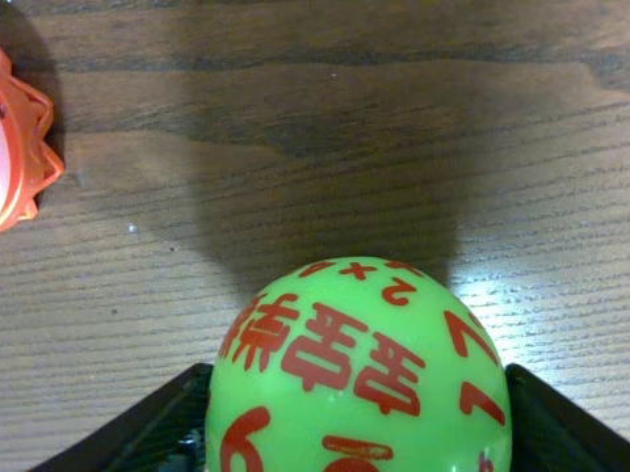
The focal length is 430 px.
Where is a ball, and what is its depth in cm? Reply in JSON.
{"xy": [361, 388], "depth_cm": 6.7}
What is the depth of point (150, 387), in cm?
13.6
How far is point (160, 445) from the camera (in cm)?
7.0
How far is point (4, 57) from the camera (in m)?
0.102
